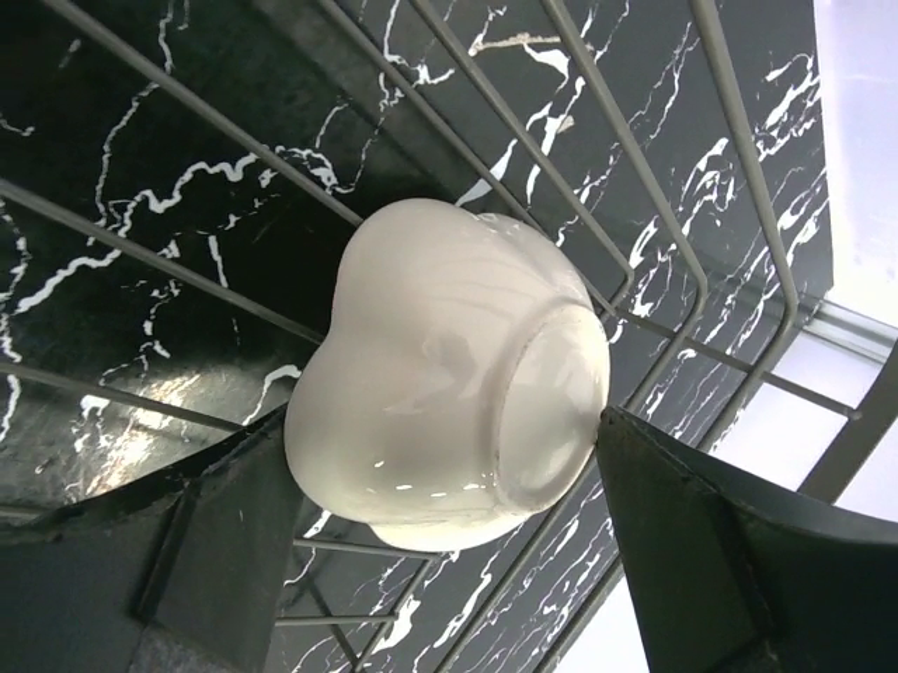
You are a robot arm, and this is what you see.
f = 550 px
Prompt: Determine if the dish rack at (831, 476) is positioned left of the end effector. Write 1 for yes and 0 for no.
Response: 0

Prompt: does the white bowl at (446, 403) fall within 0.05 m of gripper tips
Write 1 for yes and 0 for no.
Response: 1

